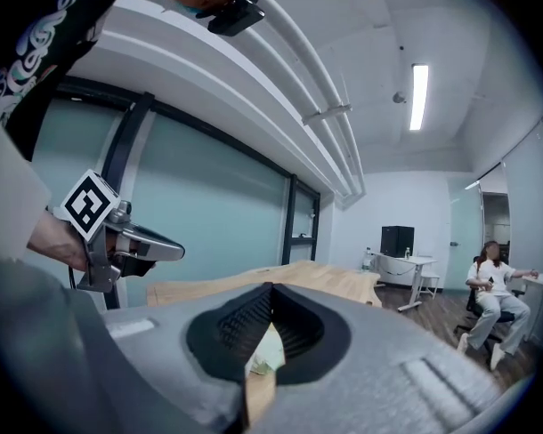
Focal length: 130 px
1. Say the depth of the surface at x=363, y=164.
299.3 centimetres
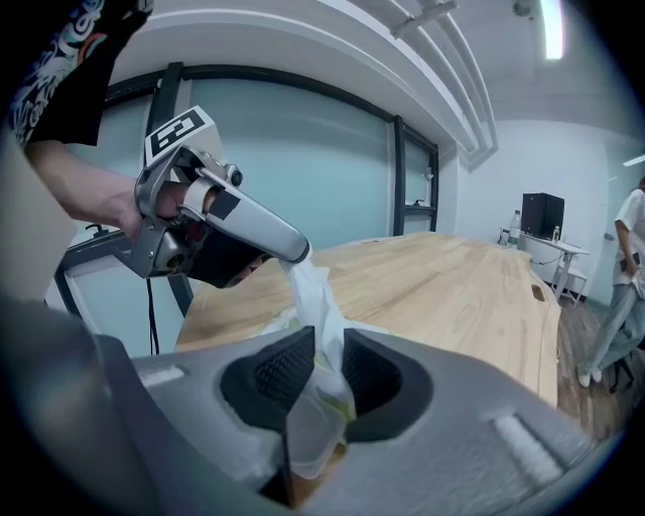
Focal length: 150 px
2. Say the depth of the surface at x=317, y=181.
96.8 centimetres
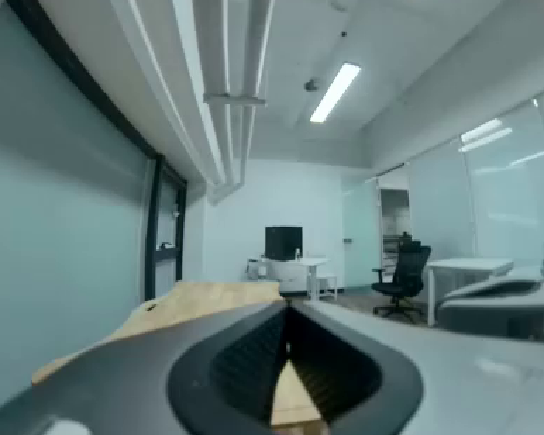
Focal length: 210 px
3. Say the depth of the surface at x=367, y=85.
297.3 centimetres
